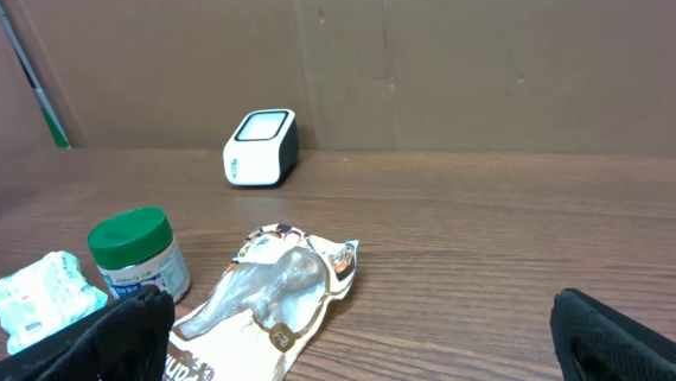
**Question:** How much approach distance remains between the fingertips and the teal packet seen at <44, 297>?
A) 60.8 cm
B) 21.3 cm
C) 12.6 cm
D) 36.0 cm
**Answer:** B

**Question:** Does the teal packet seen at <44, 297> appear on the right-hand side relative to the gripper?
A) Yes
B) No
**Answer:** B

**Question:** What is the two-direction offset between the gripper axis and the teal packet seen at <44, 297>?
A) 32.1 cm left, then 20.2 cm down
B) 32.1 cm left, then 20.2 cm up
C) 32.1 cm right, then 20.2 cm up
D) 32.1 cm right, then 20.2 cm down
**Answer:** A

